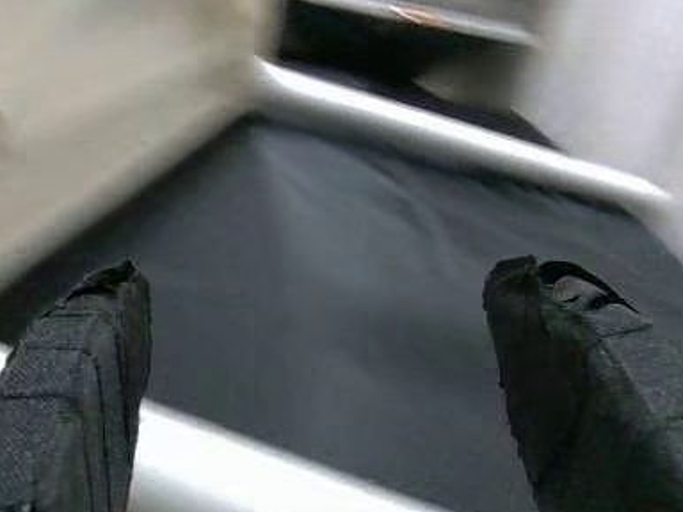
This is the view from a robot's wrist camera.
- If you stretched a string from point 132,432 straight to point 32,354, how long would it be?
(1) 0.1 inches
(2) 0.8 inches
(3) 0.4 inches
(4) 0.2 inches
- 2
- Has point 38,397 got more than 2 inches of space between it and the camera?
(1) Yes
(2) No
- 1
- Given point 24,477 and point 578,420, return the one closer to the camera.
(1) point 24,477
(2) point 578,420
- 1
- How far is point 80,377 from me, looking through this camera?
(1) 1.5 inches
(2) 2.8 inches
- 2
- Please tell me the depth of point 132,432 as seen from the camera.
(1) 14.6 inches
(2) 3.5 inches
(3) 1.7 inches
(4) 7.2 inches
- 2
